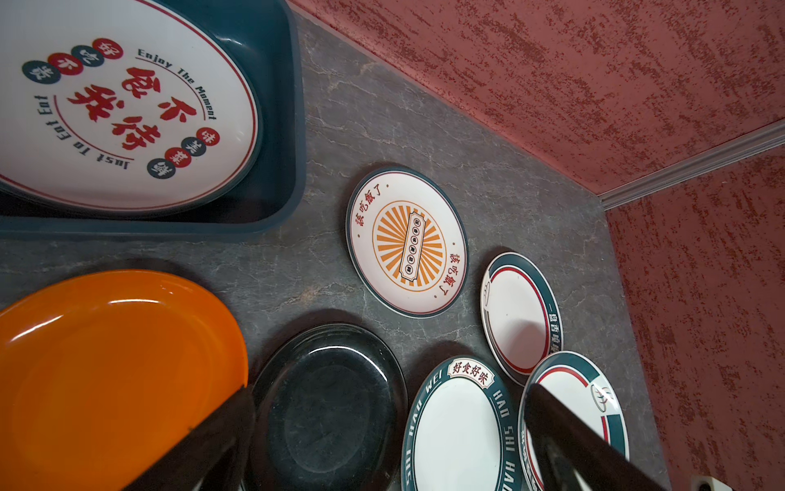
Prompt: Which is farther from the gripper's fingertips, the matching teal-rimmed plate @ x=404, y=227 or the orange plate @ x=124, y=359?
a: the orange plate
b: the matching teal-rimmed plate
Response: b

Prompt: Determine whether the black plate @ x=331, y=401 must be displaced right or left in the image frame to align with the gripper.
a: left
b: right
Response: b

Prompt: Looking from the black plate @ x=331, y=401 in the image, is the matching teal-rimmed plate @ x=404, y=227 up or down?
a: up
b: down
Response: a

